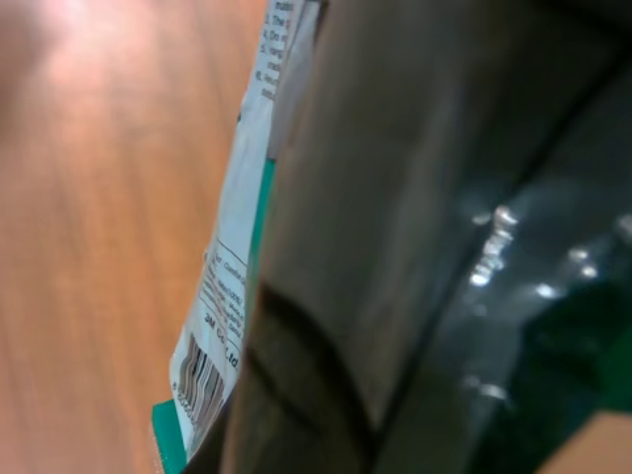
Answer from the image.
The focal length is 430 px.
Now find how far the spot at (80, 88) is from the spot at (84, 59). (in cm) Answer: ~2.7 centimeters
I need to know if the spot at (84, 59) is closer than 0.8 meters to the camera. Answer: yes
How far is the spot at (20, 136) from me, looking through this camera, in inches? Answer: ~13.0 inches
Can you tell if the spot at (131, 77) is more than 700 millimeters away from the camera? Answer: no
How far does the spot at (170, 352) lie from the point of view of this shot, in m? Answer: ~0.394 meters
